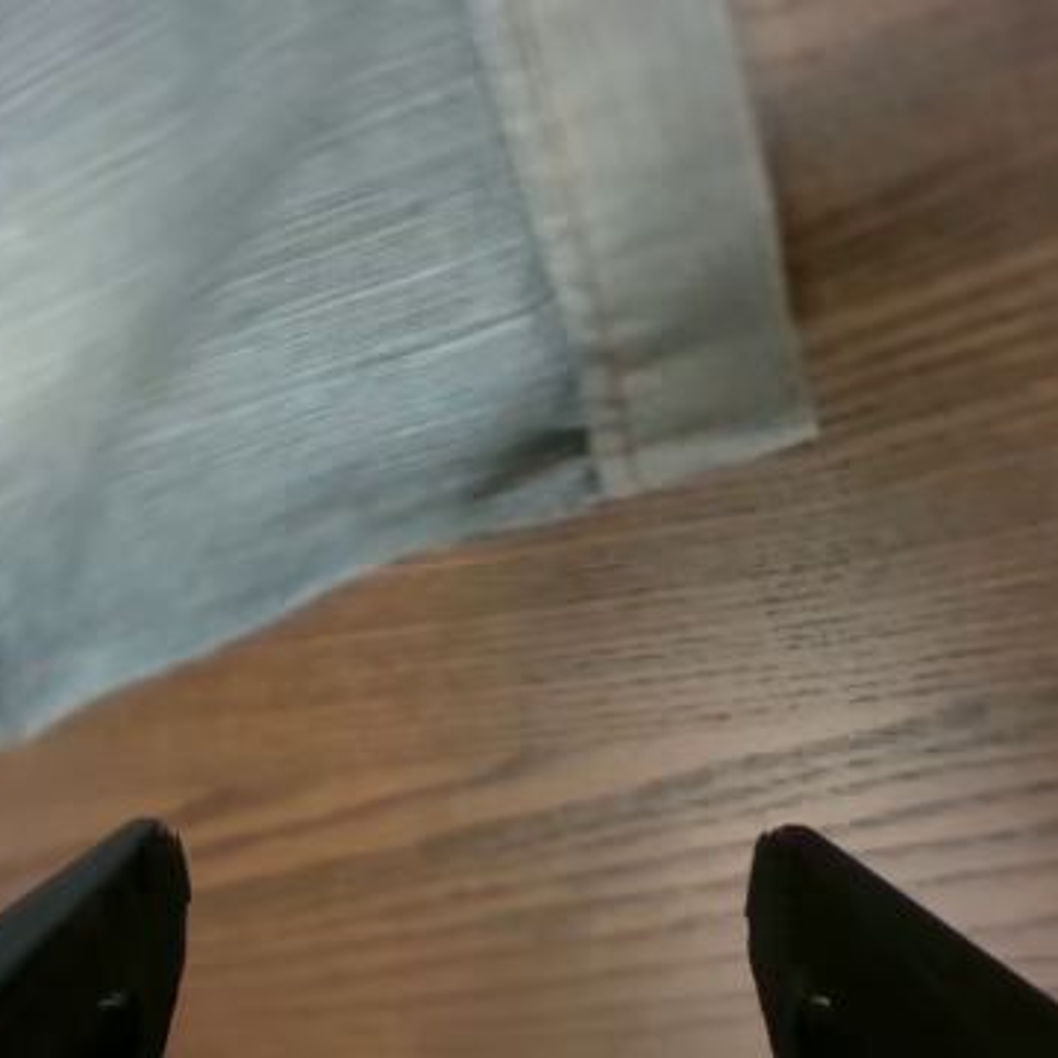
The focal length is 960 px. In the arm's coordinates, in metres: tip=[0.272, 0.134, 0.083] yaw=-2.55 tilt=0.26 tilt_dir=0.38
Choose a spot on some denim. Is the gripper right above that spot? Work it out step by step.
Denim: pixel (77, 324)
Where the gripper would land: (589, 538)
Offset right in the picture ≈ -0.105 m
Offset up in the picture ≈ 0.034 m
Picture right, in the arm's axes = (cos(yaw), sin(yaw)) = (cos(-2.55), sin(-2.55)) = (-0.830, -0.558)
Picture up, in the arm's axes = (-sin(yaw), cos(yaw)) = (0.558, -0.830)
Move = offset right × picture right + offset up × picture up = -0.105 × (-0.830, -0.558) + 0.034 × (0.558, -0.830) = (0.106, 0.030) m
Target = tip + move = (0.272, 0.134) + (0.106, 0.030) = (0.378, 0.164) m
Distance to move = √(0.106² + 0.030²) = 0.110 m
Lined up (within 0.02 m)? 0.110 ≥ 0.02, so no
